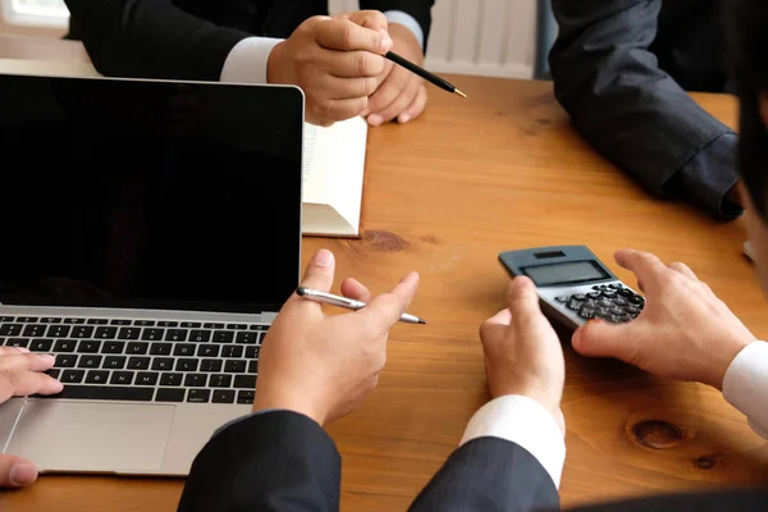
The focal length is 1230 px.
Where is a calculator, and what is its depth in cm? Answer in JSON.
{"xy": [575, 286], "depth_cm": 120.3}
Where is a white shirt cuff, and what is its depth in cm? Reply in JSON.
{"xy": [521, 430], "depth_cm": 99.5}
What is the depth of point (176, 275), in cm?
115.3
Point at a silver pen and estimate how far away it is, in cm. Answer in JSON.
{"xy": [347, 304], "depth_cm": 108.3}
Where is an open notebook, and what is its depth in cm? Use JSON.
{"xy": [334, 178], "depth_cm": 136.2}
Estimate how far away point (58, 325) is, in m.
1.14
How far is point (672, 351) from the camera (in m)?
1.11
